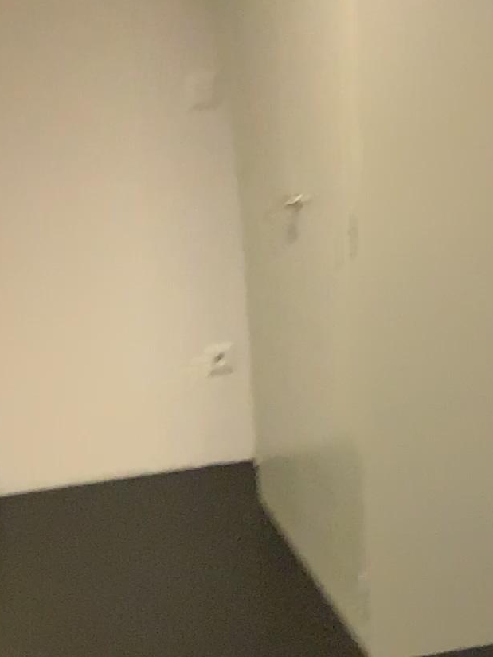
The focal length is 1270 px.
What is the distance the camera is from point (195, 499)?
380 centimetres

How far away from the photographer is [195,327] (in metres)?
3.89

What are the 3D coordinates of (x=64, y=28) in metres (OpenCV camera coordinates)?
(-0.51, -0.83, 3.59)

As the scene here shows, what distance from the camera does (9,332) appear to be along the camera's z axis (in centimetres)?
373

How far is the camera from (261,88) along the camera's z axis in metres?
2.95

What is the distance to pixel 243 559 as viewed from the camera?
11.0 ft

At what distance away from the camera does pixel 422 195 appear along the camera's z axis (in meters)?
2.53

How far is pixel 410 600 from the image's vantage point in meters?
2.74

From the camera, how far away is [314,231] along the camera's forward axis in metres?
2.70

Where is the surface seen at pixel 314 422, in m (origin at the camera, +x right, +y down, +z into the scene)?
(0.15, 0.21, 2.84)

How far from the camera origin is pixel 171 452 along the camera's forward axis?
3957 mm
